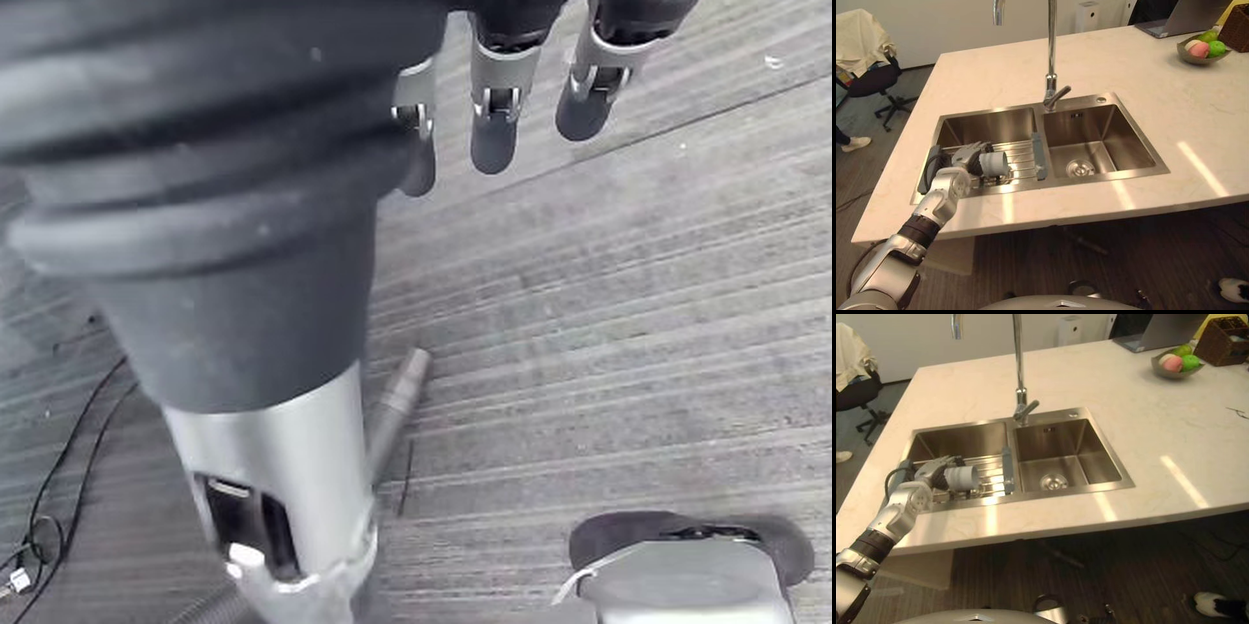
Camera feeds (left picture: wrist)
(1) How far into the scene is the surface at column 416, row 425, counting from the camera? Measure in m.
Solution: around 0.63 m
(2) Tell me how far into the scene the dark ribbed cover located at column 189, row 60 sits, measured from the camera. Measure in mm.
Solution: around 43 mm
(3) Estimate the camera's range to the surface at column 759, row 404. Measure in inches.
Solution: around 21 in
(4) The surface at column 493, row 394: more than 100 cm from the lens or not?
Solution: no
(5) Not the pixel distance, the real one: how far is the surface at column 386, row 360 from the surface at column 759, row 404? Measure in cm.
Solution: around 38 cm
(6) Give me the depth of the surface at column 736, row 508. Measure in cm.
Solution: around 52 cm
